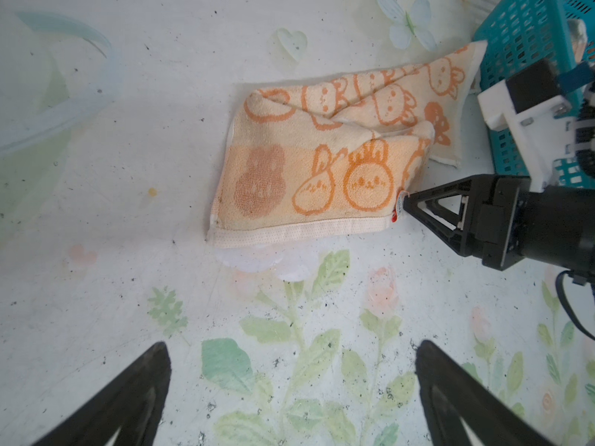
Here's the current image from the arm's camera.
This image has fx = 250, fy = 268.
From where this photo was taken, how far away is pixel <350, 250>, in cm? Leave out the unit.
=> 25.4
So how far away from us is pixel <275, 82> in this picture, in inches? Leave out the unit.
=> 9.5
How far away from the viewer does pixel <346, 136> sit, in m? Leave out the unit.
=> 0.242
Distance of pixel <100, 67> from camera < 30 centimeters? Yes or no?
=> yes
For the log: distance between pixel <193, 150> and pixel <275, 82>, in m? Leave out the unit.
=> 0.103
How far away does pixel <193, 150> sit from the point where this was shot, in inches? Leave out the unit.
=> 8.0
